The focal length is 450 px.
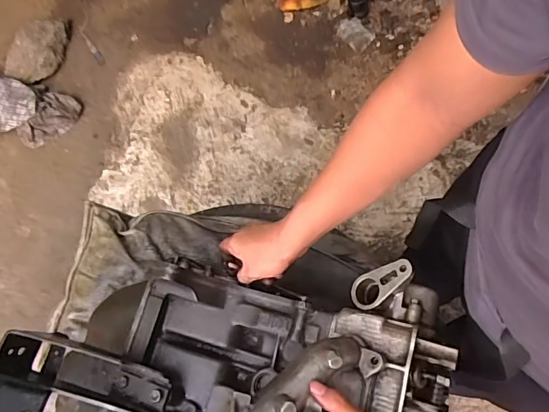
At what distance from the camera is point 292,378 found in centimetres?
43.6

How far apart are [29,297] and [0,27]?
0.886 metres

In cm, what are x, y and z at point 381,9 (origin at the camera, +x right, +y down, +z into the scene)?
(34.0, -62.6, 142.8)

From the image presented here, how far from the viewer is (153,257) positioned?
2.375 ft

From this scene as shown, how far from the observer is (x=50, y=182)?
1353 mm

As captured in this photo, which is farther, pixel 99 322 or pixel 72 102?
pixel 72 102

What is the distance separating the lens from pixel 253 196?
1.338 metres

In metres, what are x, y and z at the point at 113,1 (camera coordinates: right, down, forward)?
(-0.527, -0.671, 1.492)

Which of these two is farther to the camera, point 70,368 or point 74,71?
point 74,71

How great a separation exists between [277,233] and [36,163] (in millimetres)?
1128

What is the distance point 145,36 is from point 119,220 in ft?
2.898

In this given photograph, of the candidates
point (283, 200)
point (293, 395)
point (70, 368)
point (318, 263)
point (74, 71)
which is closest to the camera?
point (293, 395)

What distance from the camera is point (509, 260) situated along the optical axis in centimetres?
33.7

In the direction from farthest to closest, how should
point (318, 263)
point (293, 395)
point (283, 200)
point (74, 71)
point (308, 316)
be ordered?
point (74, 71)
point (283, 200)
point (318, 263)
point (308, 316)
point (293, 395)

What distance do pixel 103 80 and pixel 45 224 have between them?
0.475 meters

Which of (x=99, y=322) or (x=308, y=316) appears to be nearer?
(x=308, y=316)

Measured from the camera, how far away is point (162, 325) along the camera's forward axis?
562 millimetres

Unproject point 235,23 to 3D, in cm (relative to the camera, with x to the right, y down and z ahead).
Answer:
(-12.8, -59.7, 148.0)

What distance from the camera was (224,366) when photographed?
0.544 meters

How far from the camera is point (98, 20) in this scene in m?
1.473

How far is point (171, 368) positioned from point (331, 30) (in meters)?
1.212

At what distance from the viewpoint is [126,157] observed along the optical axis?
137.7cm

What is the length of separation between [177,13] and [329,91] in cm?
55.9
